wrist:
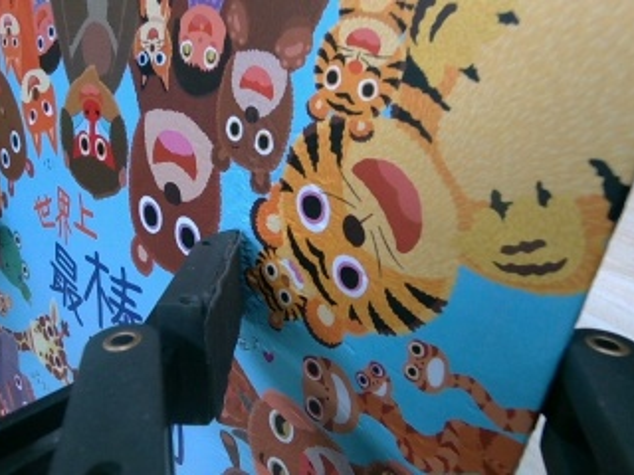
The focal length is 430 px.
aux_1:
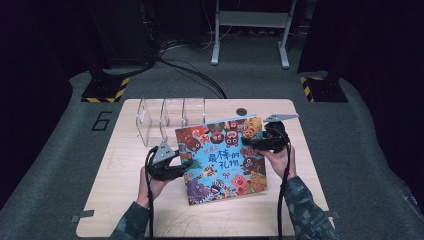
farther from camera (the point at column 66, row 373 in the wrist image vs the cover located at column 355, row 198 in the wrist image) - The point at column 66, row 373 in the wrist image
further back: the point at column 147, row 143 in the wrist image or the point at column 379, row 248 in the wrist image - The point at column 147, row 143 in the wrist image
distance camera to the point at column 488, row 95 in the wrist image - 6.5 cm
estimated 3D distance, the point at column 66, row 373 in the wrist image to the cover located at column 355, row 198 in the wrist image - 17.8 cm
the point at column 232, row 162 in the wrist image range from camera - 9.5 cm
